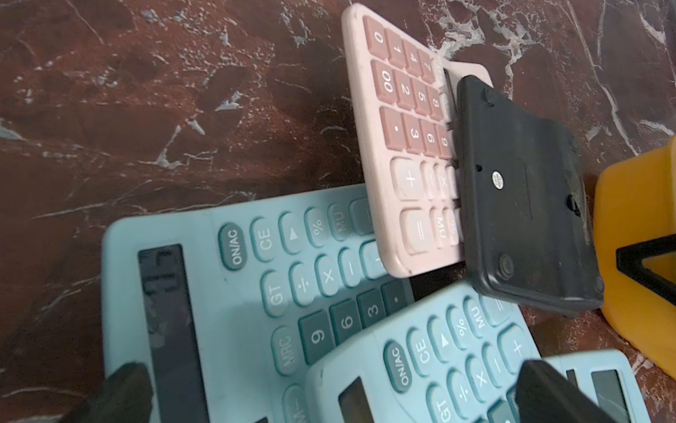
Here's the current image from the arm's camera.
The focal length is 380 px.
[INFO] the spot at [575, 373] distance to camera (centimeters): 24.9
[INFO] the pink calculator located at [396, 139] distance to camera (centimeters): 16.8
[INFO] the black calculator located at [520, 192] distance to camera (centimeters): 22.1
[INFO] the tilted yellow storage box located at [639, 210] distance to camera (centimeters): 28.8
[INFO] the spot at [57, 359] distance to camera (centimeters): 14.8
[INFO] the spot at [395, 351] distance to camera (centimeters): 16.7
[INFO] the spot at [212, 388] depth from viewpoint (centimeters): 13.9
